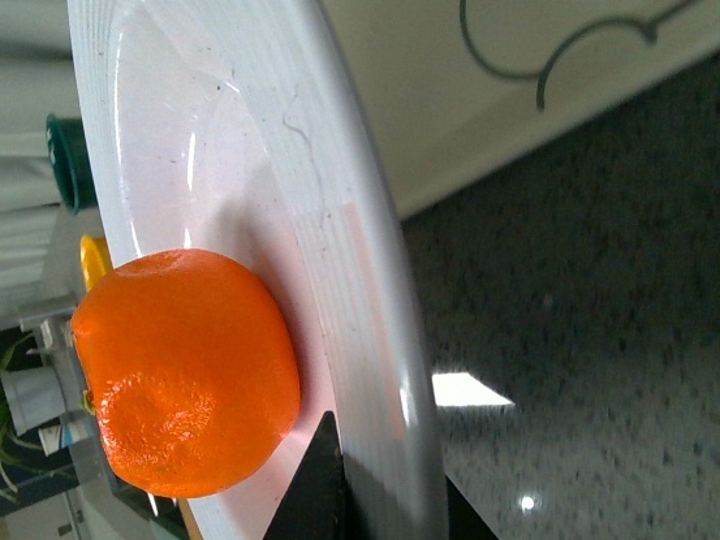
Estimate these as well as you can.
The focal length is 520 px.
Input: Planning a pinch grasp on the orange located at [182, 342]: how wide is it, in cm? No need to be exact. Leave out the unit.
Output: 6
Input: Tell me the distance from the viewpoint to the orange located at [182, 342]. Answer in cm. No need to be exact. Leave out the unit.
Output: 14
